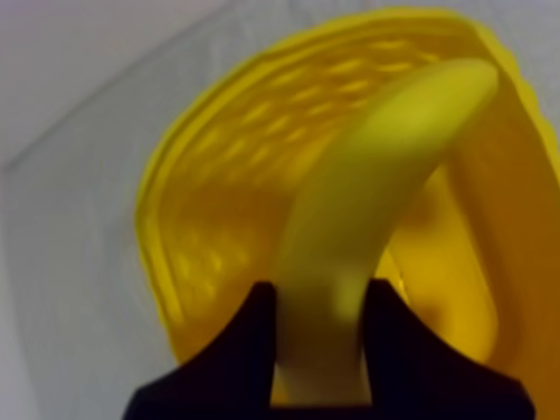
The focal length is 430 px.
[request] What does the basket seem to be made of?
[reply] Yellow plastic
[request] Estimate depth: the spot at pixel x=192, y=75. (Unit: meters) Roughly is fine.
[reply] 0.35 m.
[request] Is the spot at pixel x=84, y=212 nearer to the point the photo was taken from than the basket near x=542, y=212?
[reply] No.
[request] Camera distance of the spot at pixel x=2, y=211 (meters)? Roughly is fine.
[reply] 0.45 m.
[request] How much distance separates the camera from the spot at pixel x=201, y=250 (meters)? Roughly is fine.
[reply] 0.23 m.
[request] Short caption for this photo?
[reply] Gripper holding a banana over a yellow basket
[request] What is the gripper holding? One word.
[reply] Banana
